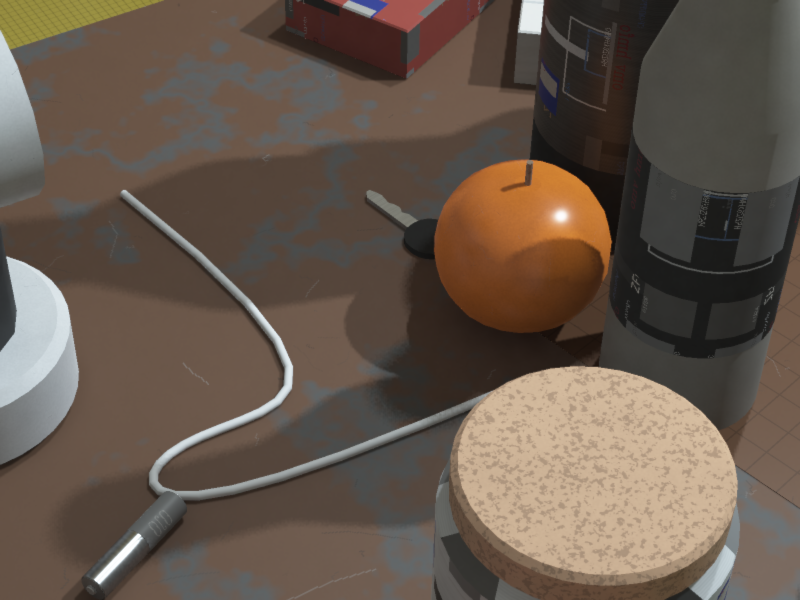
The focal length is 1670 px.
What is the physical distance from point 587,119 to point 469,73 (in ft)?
0.452

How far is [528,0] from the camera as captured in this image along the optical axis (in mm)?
762

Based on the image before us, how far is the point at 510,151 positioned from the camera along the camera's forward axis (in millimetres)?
728

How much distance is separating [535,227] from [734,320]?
0.081 m

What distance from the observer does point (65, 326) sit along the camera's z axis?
59.9 centimetres

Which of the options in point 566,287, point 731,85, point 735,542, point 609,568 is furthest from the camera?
point 566,287

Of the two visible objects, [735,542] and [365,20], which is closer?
[735,542]

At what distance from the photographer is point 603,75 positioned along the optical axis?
2.053ft

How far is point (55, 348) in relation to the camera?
0.590 m

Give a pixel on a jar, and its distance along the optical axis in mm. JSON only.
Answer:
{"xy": [585, 494], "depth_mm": 455}

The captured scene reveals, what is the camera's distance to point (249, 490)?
58.7 centimetres

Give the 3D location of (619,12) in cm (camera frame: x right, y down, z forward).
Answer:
(8.0, -10.4, 60.5)

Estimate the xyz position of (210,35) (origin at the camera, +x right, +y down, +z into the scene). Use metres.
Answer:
(-0.090, -0.125, 0.788)

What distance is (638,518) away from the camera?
45.0 centimetres

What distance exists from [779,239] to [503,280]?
104mm

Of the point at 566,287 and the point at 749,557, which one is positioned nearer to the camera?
the point at 749,557

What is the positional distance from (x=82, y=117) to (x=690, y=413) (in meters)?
0.364

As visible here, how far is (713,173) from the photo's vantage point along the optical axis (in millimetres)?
526
